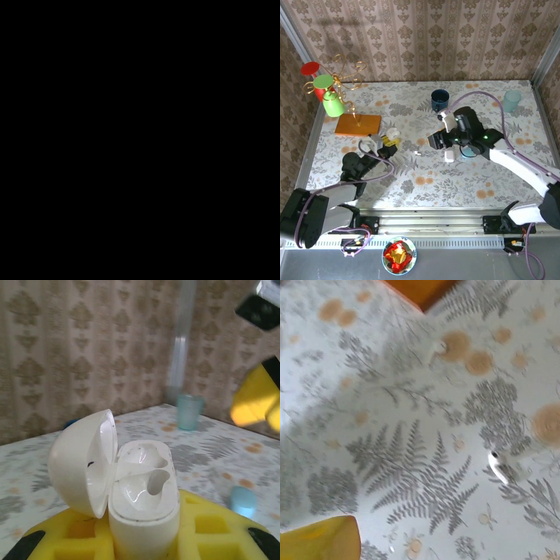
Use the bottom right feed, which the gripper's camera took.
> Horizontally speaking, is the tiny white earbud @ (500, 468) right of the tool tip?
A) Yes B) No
A
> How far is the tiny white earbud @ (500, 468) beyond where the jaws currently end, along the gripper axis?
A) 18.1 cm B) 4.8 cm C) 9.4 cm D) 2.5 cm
A
